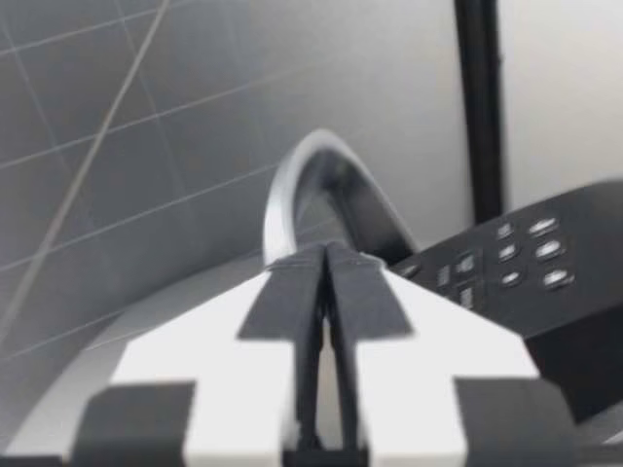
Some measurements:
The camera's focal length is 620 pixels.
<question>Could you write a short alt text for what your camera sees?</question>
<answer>A gripper with checkered fingers reaches toward a curved loop, with a buttoned object to the right and a tiled surface behind.</answer>
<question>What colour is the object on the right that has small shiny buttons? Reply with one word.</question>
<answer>Black</answer>
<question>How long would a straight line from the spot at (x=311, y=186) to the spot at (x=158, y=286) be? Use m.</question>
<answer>0.172</answer>
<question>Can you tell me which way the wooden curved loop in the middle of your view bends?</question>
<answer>The curved loop looks like shiny silver metal rather than wood, and it arches upward.</answer>
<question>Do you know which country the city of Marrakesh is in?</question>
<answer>Morocco</answer>
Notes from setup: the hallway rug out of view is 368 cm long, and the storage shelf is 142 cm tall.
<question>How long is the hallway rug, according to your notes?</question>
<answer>368 cm</answer>
